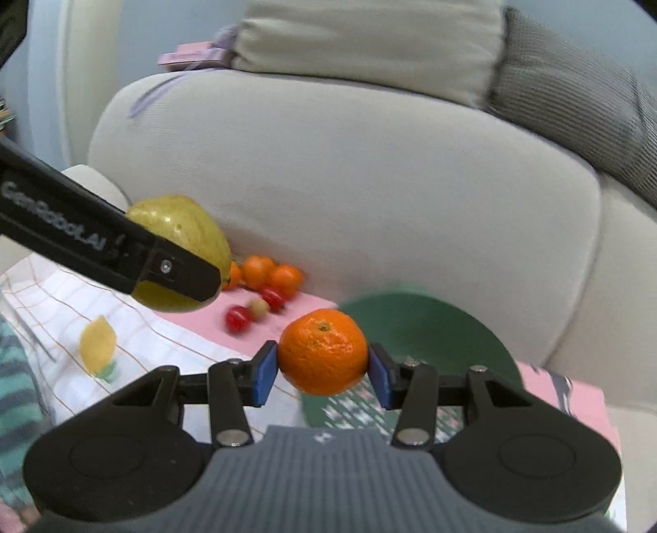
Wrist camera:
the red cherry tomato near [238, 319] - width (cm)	3.0
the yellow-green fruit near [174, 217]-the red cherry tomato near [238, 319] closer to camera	yellow-green fruit
